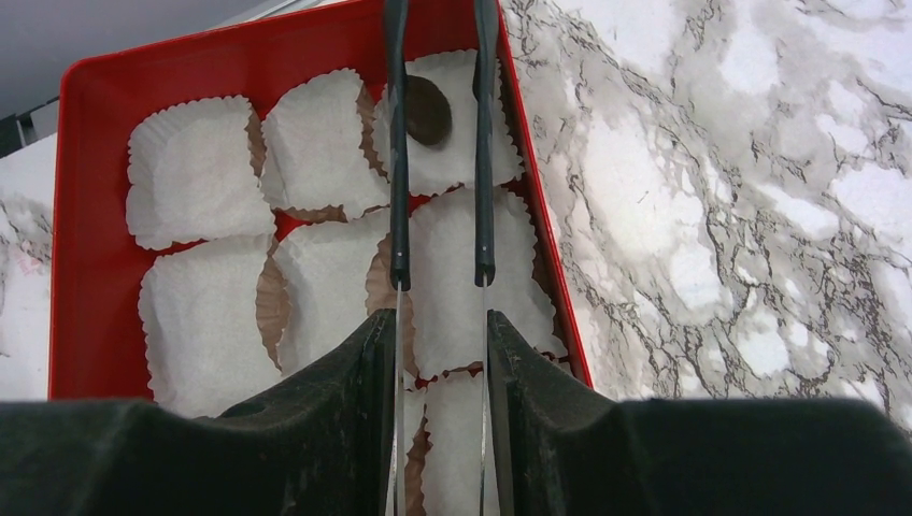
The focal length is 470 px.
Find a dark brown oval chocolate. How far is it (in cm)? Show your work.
Location: (427, 110)
Edges: (428, 80), (428, 146)
Span in pixels = 146 - 80 = 66 px
Real span ≈ 3.2 cm
Distance from the camera = focal length × real span / span in pixels = 470 × 3.2 / 66 = 22.8 cm
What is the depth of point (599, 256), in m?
0.23
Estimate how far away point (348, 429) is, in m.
0.08
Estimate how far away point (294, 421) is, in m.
0.06
